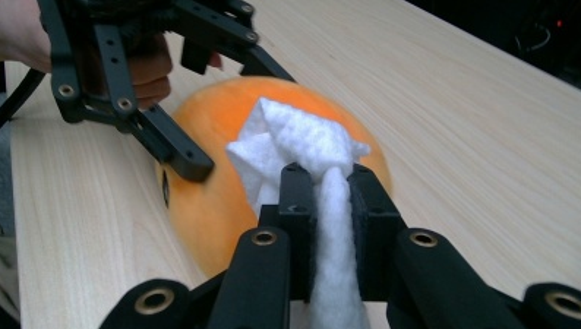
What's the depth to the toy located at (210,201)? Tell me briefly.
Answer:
I'd estimate 12.5 centimeters.
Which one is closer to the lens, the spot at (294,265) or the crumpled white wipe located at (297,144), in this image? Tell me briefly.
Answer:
The spot at (294,265) sits closer.
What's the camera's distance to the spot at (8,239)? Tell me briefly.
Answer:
The camera is 31.5 centimeters from the spot at (8,239).
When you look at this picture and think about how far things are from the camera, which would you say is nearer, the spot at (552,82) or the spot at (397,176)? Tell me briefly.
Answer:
It looks like the spot at (397,176) is nearer.
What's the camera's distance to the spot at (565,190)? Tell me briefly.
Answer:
It's roughly 27.8 centimeters from the lens.
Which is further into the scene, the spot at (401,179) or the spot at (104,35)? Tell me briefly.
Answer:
Farther: the spot at (401,179)
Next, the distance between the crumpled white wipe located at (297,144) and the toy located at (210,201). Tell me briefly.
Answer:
roughly 4.6 centimeters
